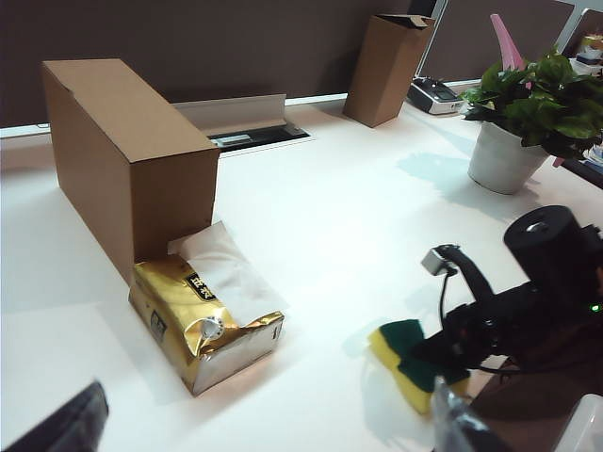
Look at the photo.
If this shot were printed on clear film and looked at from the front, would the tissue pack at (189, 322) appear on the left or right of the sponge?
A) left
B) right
A
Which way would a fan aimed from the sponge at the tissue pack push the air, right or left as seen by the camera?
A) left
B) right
A
